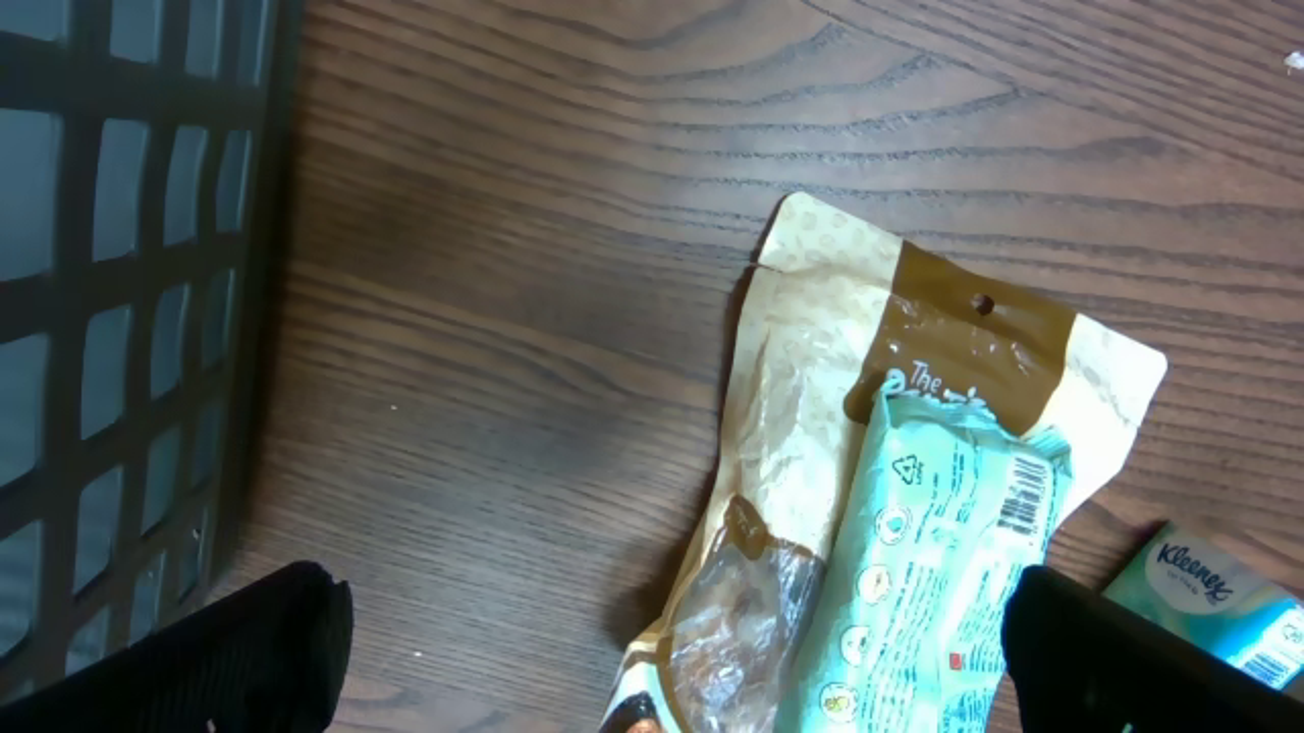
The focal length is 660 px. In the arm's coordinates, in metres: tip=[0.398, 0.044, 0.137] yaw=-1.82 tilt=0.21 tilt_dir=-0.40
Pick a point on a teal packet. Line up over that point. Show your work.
Teal packet: pixel (938, 571)
Spot straight below the gripper: (640, 362)
Offset right in the picture ~ 0.094 m
Offset up in the picture ~ -0.056 m
Picture right, in the arm's axes = (cos(yaw), sin(yaw)) = (cos(-1.82), sin(-1.82)) = (-0.247, -0.969)
Picture up, in the arm's axes = (-sin(yaw), cos(yaw)) = (0.969, -0.247)
Move = offset right * picture right + offset up * picture up = 0.094 * (-0.247, -0.969) + (-0.056) * (0.969, -0.247) = (-0.077, -0.077) m
New position = tip + move = (0.398, 0.044) + (-0.077, -0.077) = (0.321, -0.033) m
Length of the move = sqrt((-0.077)**2 + (-0.077)**2) = 0.109 m
Lined up before the move (within 0.02 m)? 0.109 >= 0.02, so no
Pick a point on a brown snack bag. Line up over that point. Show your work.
Brown snack bag: pixel (818, 469)
Spot straight below the gripper: (640, 362)
Offset right in the picture ~ 0.056 m
Offset up in the picture ~ -0.027 m
Picture right, in the arm's axes = (cos(yaw), sin(yaw)) = (cos(-1.82), sin(-1.82)) = (-0.247, -0.969)
Picture up, in the arm's axes = (-sin(yaw), cos(yaw)) = (0.969, -0.247)
Move = offset right * picture right + offset up * picture up = 0.056 * (-0.247, -0.969) + (-0.027) * (0.969, -0.247) = (-0.040, -0.048) m
New position = tip + move = (0.398, 0.044) + (-0.040, -0.048) = (0.358, -0.004) m
Length of the move = sqrt((-0.040)**2 + (-0.048)**2) = 0.062 m
Lined up before the move (within 0.02 m)? 0.062 >= 0.02, so no
